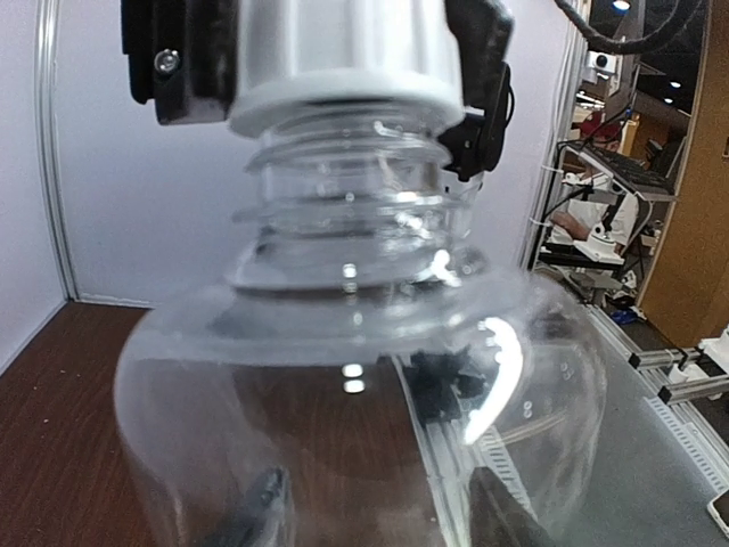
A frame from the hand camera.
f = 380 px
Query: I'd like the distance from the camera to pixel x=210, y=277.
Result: 72.8 cm.
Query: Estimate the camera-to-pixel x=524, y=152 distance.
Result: 67.7 cm.
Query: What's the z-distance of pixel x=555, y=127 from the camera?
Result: 64.7 cm.
